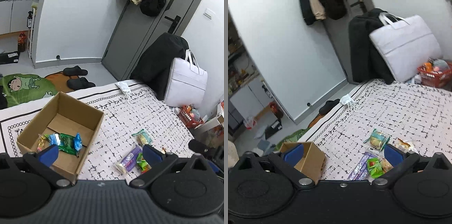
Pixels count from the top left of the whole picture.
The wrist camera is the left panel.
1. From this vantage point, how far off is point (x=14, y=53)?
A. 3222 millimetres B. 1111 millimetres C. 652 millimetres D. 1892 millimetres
B
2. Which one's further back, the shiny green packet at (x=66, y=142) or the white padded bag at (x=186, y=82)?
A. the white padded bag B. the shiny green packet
A
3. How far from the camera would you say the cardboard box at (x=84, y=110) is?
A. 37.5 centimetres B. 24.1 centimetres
A
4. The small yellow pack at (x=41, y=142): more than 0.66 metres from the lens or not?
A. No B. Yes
A
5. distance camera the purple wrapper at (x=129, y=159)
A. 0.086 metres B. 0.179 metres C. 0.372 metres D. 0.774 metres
C
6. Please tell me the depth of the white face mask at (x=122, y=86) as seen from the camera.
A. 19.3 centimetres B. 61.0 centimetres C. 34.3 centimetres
B
